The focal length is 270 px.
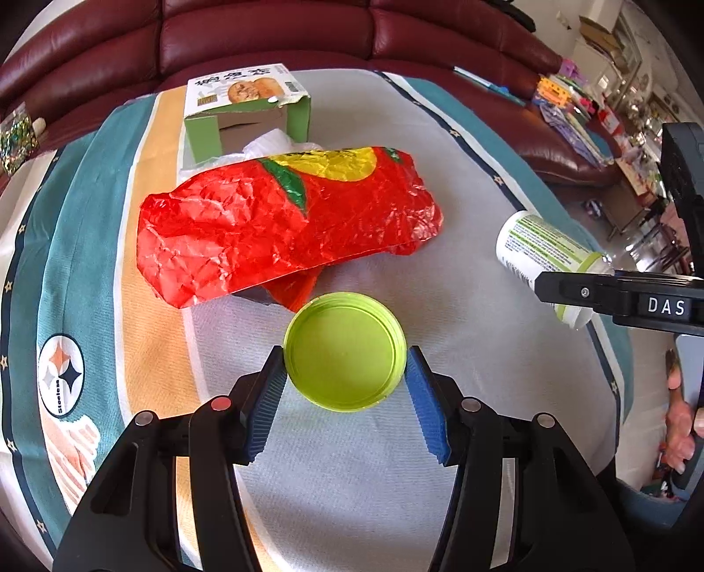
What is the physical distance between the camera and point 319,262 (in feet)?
0.422

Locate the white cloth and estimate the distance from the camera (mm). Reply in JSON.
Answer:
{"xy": [440, 145], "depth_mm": 270}

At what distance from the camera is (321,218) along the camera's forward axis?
5.17 inches

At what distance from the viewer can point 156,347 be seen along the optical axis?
0.125m

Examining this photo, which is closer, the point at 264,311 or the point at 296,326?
the point at 296,326

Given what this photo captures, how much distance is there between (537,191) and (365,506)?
14.99 inches

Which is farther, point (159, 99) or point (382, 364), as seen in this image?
point (159, 99)

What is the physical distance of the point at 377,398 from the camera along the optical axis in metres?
0.114

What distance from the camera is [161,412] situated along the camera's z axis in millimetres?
108

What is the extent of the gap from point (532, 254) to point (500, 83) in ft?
4.529

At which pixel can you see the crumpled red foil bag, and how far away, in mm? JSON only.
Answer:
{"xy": [282, 225], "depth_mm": 125}

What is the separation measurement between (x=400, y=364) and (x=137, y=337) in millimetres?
149

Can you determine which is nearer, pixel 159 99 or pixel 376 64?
pixel 159 99

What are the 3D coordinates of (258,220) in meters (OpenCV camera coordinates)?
(-0.042, -0.032, 0.124)

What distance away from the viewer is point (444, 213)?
21.2 centimetres

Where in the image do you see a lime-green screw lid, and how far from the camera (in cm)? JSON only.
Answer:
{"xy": [344, 351], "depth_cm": 12.6}

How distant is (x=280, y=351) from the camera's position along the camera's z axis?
4.40 inches

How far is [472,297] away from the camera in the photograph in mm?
177

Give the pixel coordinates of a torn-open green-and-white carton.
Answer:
(247, 115)

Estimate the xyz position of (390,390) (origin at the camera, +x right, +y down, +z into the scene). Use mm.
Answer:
(21, 47, 115)

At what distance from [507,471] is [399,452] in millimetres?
81
